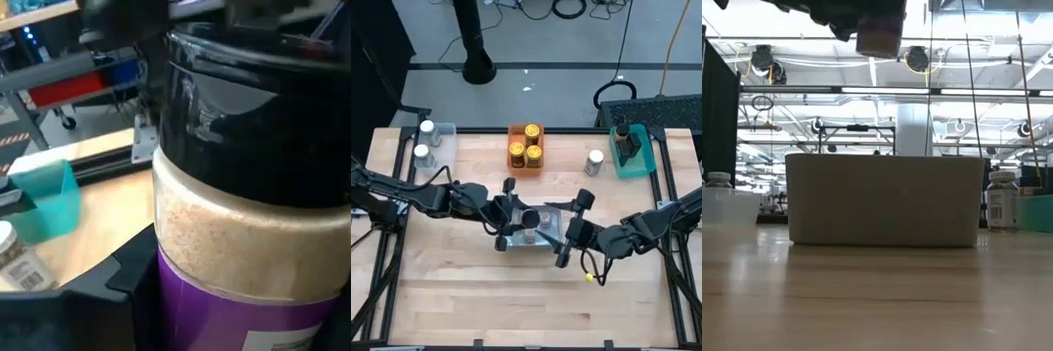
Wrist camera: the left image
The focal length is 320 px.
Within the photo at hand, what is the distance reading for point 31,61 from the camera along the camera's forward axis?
2251 mm

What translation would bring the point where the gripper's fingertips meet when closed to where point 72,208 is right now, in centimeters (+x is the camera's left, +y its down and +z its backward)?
(17.9, 3.2, -40.3)

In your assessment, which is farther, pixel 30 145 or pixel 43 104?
pixel 30 145

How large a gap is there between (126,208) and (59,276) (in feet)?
0.455

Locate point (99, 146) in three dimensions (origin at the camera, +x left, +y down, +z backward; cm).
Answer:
(16.3, -6.2, -69.4)

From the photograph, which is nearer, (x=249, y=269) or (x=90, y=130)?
(x=249, y=269)

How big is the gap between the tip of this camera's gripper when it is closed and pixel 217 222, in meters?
0.055

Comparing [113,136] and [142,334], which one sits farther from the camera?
[113,136]

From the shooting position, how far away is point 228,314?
6.2 cm

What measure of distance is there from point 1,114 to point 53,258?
3.729 meters

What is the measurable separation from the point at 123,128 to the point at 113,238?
2.175 m

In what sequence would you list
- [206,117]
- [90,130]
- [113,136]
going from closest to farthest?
[206,117] → [113,136] → [90,130]

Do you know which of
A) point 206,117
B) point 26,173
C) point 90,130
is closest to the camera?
point 206,117

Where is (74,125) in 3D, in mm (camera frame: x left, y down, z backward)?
(883, -442, -2844)

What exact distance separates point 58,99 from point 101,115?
2.253 feet

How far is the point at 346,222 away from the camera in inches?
2.09

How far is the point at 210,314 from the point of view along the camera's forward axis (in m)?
0.064

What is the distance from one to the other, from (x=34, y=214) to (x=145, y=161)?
7.81 inches

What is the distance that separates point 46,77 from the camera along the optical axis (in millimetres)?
2053

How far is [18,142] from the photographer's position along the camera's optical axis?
295.9 cm

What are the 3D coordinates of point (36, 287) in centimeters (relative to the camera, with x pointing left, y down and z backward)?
(17.4, 14.0, -40.5)

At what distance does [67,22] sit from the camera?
82.39 inches

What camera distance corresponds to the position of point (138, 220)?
0.484m

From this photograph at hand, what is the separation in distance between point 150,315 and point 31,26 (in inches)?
98.78

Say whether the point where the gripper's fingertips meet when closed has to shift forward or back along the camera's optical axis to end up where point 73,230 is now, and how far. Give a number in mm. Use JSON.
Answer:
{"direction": "forward", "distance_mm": 401}

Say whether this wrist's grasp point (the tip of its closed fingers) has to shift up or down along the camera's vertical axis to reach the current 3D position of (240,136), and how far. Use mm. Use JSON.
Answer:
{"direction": "up", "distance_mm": 27}

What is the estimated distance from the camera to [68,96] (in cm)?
218.6
